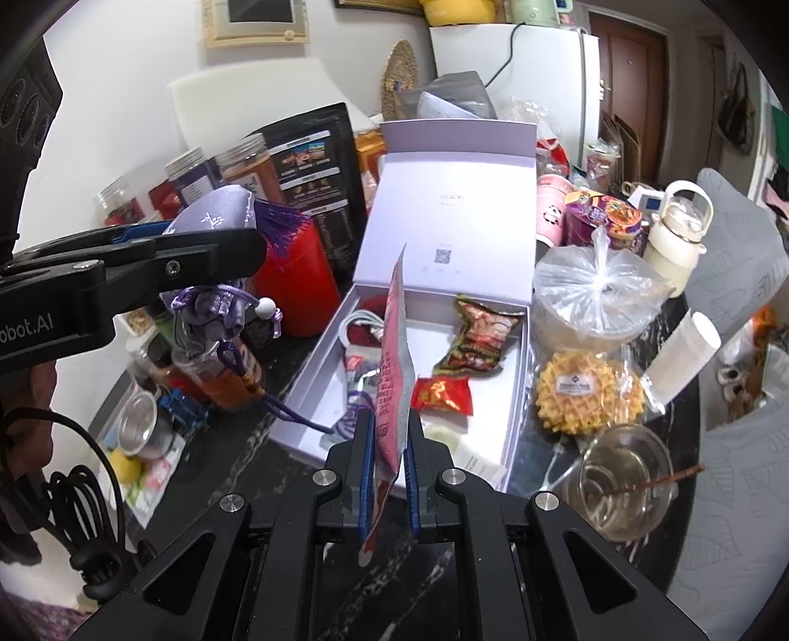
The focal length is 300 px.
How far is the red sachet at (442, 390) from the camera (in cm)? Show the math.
True span ~ 3.6 cm
Endpoints: (441, 411), (443, 375)
Apparent span = sqrt((443 - 441)**2 + (411 - 375)**2) = 36 px
Distance from the camera = focal length * true span / apparent span = 300 * 3.6 / 36 = 30.0 cm
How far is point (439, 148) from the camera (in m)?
0.379
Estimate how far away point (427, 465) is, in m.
0.082
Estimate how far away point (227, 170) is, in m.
0.260
